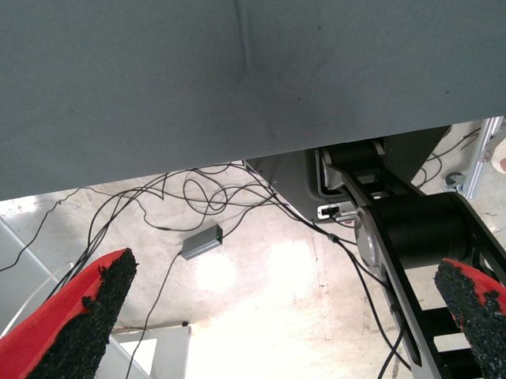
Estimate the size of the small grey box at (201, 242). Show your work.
Real size ≈ 20.1 cm
Edge pixels: (181, 252), (222, 232)
Apparent size = √((222 − 181)² + (252 − 232)²) = 46 px
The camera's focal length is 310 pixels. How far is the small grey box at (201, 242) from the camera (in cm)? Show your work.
Depth = focal length × real size ÷ apparent size = 310 × 20.1 ÷ 46 = 135.5 cm
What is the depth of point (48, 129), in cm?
21.2
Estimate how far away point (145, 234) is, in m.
1.340
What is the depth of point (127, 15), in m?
0.173
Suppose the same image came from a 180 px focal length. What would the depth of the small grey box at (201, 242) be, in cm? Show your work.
Depth = focal length × real size ÷ apparent size = 180 × 20.1 ÷ 46 = 78.7 cm
